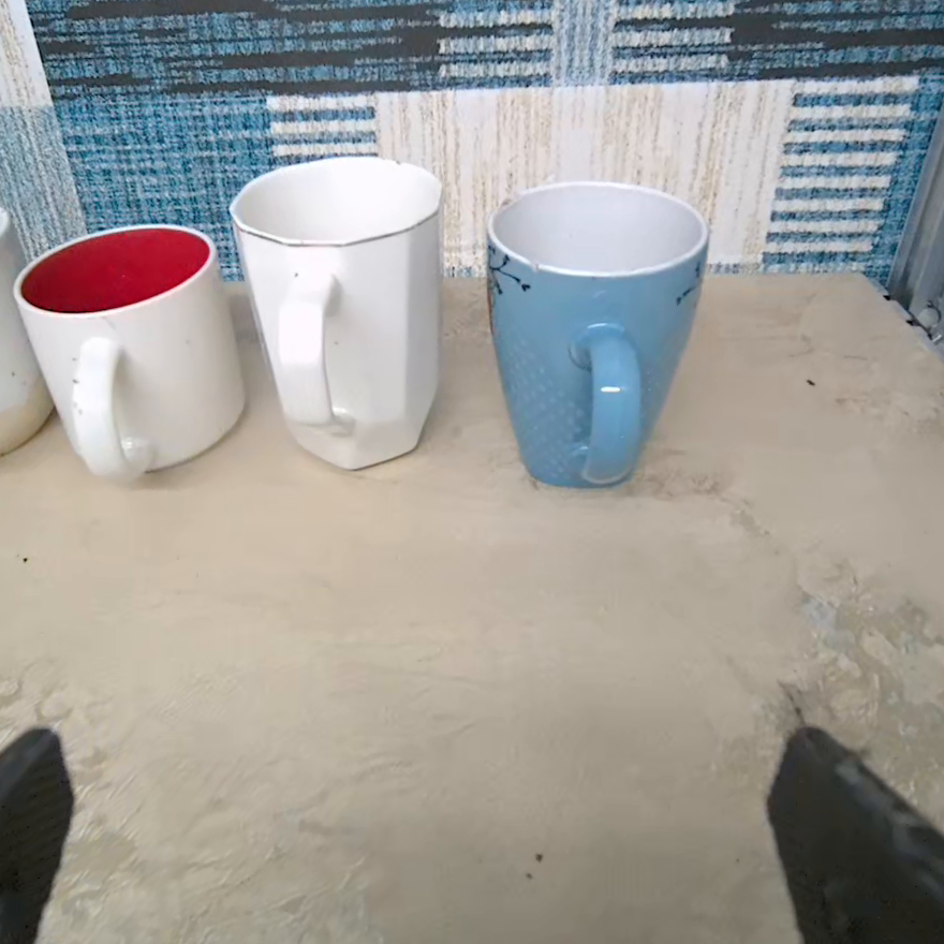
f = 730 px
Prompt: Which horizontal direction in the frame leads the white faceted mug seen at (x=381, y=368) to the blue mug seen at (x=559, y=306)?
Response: right

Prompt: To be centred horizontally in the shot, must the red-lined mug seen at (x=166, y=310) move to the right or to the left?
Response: right

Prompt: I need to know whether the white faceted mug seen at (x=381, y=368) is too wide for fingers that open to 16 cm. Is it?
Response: no

